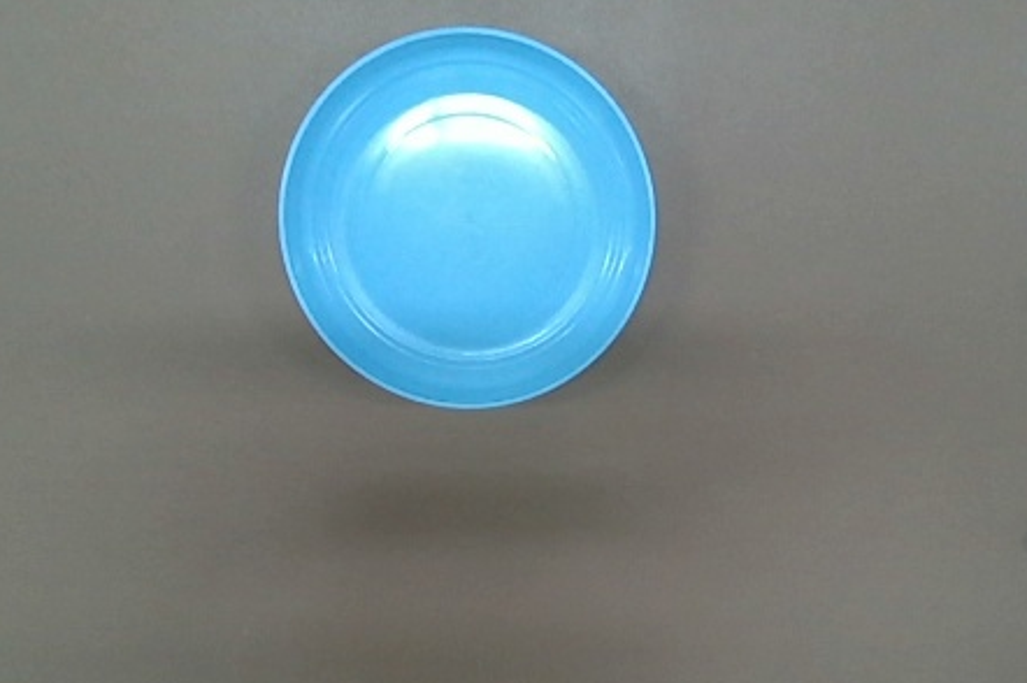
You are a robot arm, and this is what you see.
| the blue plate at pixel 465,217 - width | 7.8 inches |
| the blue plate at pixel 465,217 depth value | 19.3 inches |
